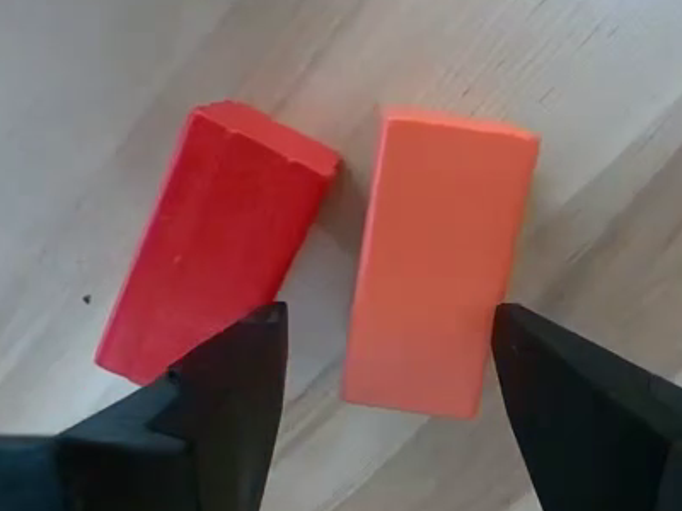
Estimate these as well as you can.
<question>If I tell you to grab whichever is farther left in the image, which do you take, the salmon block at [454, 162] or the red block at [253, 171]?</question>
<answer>The red block.</answer>
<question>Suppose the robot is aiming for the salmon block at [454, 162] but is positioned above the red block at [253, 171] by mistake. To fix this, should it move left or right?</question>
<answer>Right.</answer>
